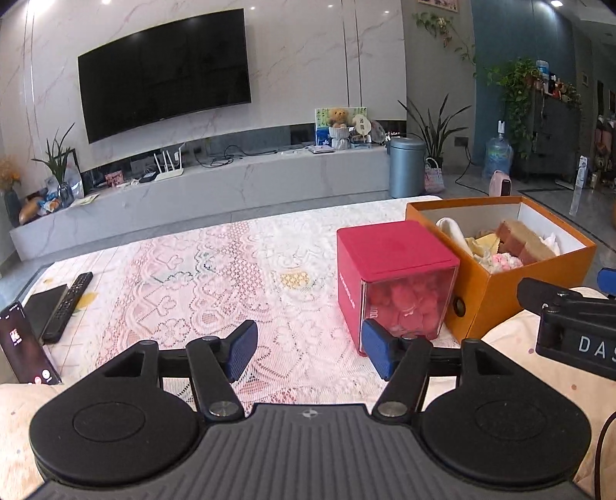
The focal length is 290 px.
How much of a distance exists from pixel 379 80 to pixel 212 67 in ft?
3.837

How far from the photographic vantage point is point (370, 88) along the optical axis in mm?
1785

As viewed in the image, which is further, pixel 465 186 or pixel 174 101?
pixel 465 186

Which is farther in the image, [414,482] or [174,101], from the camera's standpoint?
[174,101]

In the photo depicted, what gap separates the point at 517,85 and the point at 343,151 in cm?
186.7

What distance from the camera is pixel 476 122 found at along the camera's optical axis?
2039 millimetres

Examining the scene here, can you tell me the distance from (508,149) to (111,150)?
3.190 meters

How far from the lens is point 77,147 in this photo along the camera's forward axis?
1488mm

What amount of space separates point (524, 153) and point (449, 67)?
3.533 ft

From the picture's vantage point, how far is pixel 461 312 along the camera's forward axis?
0.312m

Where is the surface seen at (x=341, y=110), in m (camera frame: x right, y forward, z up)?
(0.223, 1.794, 1.013)

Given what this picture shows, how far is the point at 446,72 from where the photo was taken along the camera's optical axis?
1787 mm

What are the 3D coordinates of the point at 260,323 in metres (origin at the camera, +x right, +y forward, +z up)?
(-0.067, 0.384, -0.090)

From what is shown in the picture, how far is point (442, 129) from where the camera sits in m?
1.839

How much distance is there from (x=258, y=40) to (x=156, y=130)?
919mm

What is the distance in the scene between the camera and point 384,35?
1579 millimetres

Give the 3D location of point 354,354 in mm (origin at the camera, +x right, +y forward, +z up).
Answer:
(54, 328, -117)

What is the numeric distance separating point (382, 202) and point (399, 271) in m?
0.481

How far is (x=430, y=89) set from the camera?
6.079ft

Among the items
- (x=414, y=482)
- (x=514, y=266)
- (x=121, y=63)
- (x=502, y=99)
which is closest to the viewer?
(x=414, y=482)

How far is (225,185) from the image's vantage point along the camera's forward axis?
67.24 inches

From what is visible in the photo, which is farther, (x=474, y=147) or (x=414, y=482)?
(x=474, y=147)

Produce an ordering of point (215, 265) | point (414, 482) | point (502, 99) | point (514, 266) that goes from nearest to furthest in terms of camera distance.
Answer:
point (414, 482)
point (514, 266)
point (215, 265)
point (502, 99)
